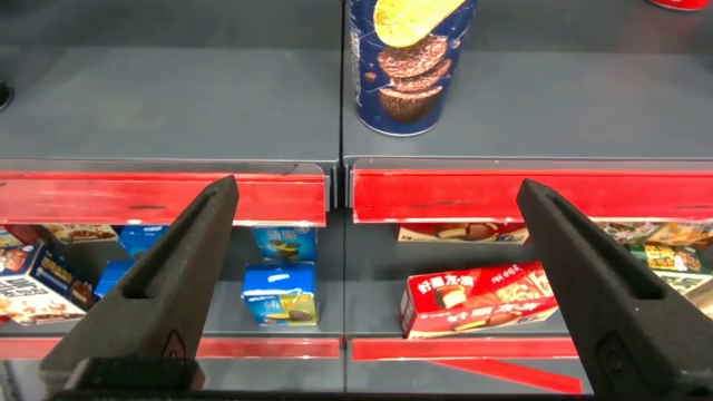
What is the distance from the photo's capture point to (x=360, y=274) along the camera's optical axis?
2.074 ft

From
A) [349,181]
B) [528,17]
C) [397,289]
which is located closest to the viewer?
[349,181]

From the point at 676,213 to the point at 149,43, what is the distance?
455 mm

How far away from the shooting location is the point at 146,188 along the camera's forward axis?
0.815ft

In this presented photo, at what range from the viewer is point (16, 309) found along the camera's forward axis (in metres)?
0.526

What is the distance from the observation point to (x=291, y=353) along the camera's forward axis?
1.869 feet

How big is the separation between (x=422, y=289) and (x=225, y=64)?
36.8cm

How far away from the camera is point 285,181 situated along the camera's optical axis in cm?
24.6

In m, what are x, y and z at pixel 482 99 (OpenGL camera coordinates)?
(0.101, 0.079, -0.286)

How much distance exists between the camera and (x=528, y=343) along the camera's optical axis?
0.570 m

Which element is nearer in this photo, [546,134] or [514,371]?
[546,134]

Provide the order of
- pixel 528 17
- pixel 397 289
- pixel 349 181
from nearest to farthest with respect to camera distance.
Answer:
pixel 349 181
pixel 528 17
pixel 397 289

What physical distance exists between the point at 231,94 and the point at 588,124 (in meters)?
0.277

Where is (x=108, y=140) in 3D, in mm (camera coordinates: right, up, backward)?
(-177, 43, -261)

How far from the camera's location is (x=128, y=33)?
34.4 cm

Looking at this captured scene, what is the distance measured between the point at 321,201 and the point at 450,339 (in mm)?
422

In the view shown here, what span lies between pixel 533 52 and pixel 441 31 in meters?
0.171

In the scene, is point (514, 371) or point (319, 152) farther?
point (514, 371)

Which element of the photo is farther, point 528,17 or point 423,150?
point 528,17

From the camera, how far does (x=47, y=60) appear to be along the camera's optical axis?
0.319 m

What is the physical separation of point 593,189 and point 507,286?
0.931 feet

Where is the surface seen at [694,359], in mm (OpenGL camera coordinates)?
(60, -28, -64)

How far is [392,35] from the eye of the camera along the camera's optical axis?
7.98 inches
